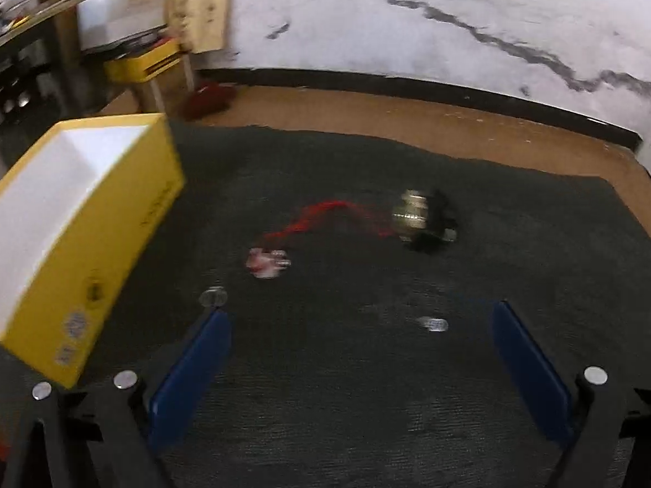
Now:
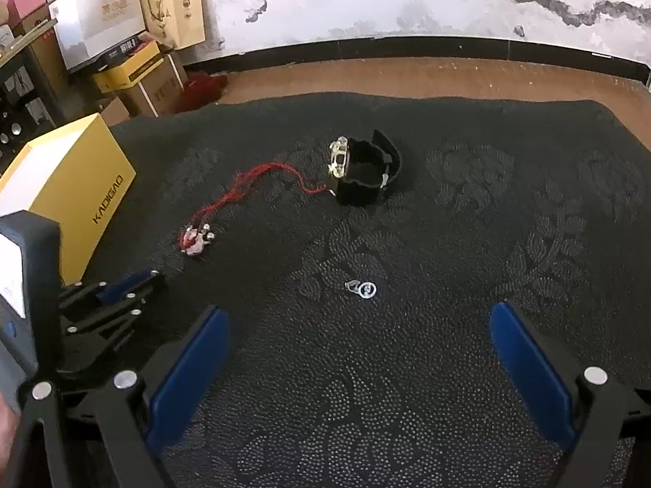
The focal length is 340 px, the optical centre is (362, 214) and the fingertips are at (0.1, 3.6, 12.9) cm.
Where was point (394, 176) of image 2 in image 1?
[457, 232]
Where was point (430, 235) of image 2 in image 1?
[483, 284]
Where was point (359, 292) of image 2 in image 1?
[433, 327]
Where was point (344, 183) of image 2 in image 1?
[424, 234]
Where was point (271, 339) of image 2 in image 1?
[352, 364]
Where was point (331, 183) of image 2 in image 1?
[402, 230]
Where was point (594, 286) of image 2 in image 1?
[599, 331]
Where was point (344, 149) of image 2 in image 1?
[426, 205]
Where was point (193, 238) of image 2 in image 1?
[265, 262]
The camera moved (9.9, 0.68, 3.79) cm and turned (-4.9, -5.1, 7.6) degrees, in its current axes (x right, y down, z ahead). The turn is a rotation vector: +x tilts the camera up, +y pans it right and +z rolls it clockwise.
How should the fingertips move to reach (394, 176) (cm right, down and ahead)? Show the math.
Same point in image 1: (457, 232)
Lens distortion: small
Corrected for the turn = (457, 232) rotated by (4.9, 5.1, -7.6) degrees = (490, 188)
Shift in x = 490 − 394 = 96 px
Pixels from centre = 490 − 362 = 128 px
Depth = (focal length × move right − pixels from centre × move ahead) / shift = (340 × 9.9 − 128 × 3.79) / 96 = (3366 − 485.12) / 96 = 2880.88 / 96 = 30.0 cm
Right of the camera = (x − centre x) × depth / focal length = (394 − 362) × 30.0 / 340 = 2.8 cm
Down from the camera = (y − centre y) × depth / focal length = (176 − 214) × 30.0 / 340 = -3.4 cm
From the fingertips = (right, down, depth) − fingertips = (2.8, -3.4, 30.0) − (0.1, 3.6, 12.9) = (2.7, -7.0, 17.1) cm
Would the fingertips close on that exact spot? no
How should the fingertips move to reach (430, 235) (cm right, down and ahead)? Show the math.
Same point in image 1: (483, 284)
Lens distortion: too large to triangulate
Depth by eye ≈ 27.5 cm
Right of the camera = (x − centre x) × depth / focal length = (430 − 362) × 27.5 / 340 = 5.5 cm
Down from the camera = (y − centre y) × depth / focal length = (235 − 214) × 27.5 / 340 = 1.7 cm
From the fingertips = (right, down, depth) − fingertips = (5.5, 1.7, 27.5) − (0.1, 3.6, 12.9) = (5.4, -1.9, 14.6) cm
Would the fingertips close on that exact spot? no
